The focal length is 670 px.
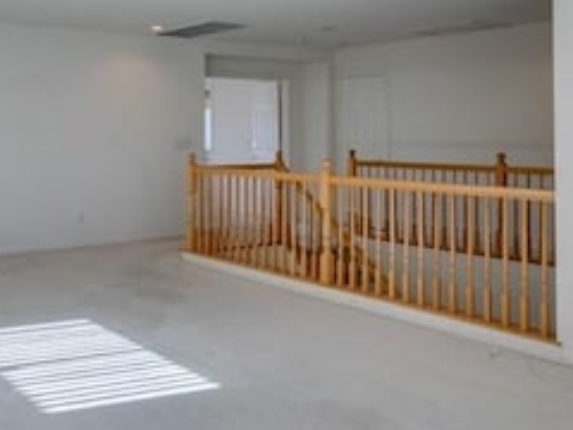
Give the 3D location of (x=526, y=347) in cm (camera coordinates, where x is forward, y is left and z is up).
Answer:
(464, -132, -74)

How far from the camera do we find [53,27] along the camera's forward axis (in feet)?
22.8

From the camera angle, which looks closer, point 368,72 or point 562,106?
point 562,106

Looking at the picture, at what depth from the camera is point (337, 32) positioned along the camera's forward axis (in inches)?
329

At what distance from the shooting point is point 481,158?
892cm

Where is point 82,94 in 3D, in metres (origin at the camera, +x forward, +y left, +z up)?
(7.39, 2.34, 1.38)

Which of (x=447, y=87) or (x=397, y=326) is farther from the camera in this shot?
(x=447, y=87)

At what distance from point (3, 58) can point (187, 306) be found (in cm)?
353

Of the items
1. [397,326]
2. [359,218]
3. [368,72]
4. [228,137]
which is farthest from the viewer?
[228,137]

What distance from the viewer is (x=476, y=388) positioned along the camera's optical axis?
3964 millimetres

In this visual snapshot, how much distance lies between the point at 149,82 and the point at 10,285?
11.3 feet

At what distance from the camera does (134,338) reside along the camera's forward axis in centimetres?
436

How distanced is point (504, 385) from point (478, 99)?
17.8 feet

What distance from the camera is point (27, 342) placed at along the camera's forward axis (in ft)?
13.4

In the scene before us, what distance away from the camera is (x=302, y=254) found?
6.19 metres

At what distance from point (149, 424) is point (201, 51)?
6.23 meters

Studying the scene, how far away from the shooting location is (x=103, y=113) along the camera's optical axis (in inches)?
300

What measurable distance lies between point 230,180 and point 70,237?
82.7 inches

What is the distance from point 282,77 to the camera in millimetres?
10083

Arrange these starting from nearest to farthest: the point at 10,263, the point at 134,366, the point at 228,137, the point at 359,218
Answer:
the point at 134,366 → the point at 10,263 → the point at 359,218 → the point at 228,137

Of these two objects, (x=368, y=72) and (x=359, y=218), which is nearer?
(x=359, y=218)

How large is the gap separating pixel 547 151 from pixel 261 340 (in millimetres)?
5148

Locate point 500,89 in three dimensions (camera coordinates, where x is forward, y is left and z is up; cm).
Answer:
(867, -236, 152)
